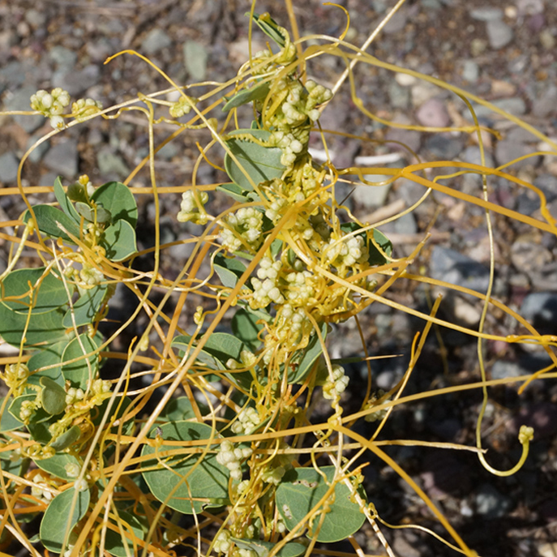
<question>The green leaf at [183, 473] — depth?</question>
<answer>Roughly 202 mm.</answer>
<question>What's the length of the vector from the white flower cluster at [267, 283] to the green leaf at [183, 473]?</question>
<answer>Roughly 43 mm.</answer>
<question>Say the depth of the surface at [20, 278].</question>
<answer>Roughly 217 mm.</answer>
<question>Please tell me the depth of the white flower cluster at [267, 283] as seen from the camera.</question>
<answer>Roughly 189 mm.</answer>
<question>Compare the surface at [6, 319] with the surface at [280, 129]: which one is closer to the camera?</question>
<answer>The surface at [280, 129].</answer>
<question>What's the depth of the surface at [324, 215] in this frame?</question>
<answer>Roughly 201 mm.</answer>
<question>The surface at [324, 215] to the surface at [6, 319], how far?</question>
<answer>Roughly 72 mm.</answer>
